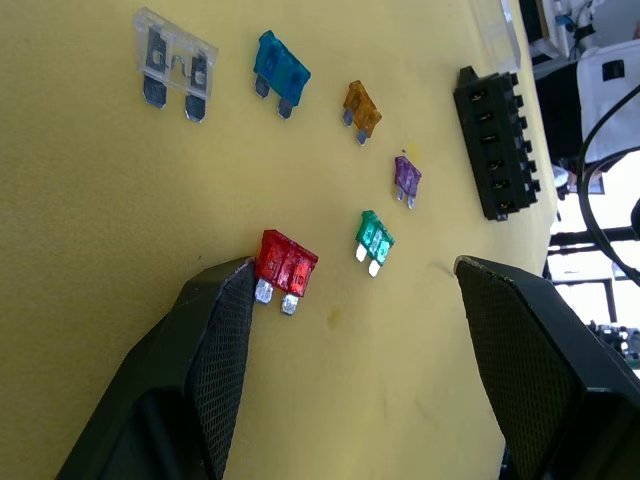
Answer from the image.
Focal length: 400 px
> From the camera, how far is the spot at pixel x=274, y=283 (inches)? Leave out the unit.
4.1
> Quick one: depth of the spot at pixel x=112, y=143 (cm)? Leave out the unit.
8.0
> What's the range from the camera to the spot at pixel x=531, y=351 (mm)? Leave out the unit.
64
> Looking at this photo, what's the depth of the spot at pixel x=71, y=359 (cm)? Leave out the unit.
6.9
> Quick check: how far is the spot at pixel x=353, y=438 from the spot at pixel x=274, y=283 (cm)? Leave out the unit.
5.9
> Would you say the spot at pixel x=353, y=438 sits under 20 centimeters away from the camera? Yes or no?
yes
